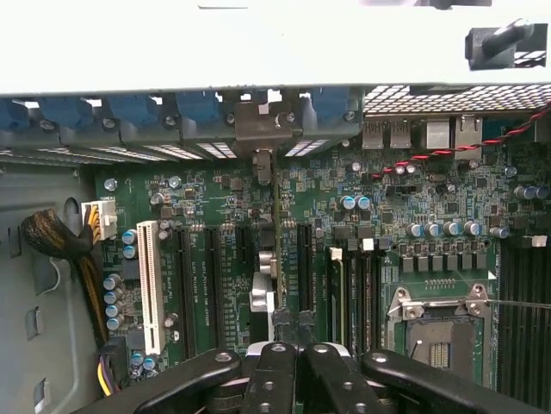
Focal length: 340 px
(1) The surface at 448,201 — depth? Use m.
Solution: 0.233
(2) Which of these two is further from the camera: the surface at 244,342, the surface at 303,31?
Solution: surface at 244,342
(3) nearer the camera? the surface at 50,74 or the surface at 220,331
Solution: surface at 50,74
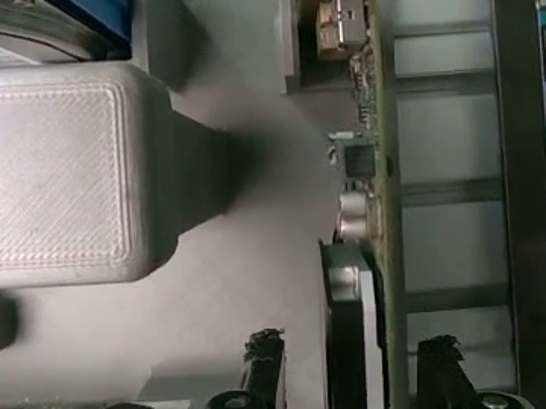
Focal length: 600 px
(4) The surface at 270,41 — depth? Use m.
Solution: 0.213
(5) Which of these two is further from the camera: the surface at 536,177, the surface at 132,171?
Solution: surface at 536,177
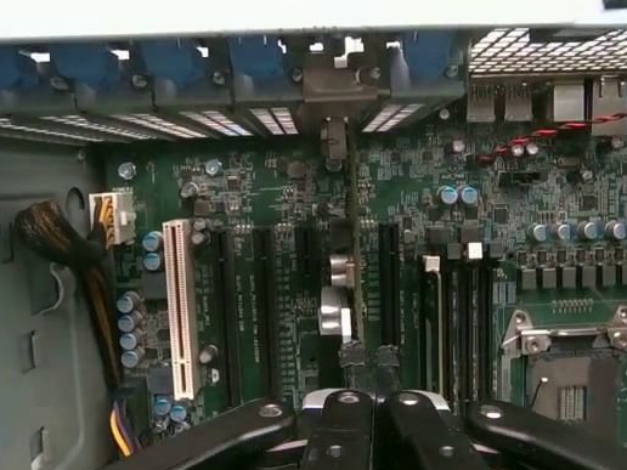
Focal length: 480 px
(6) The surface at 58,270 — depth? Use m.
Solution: 0.194
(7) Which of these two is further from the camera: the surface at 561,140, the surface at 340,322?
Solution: surface at 561,140
